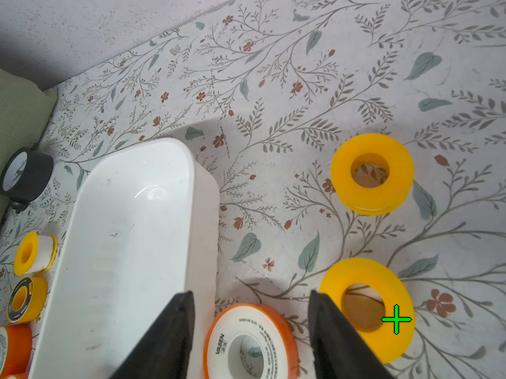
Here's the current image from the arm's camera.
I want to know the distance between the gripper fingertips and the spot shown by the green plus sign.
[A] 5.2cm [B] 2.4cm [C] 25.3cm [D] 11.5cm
D
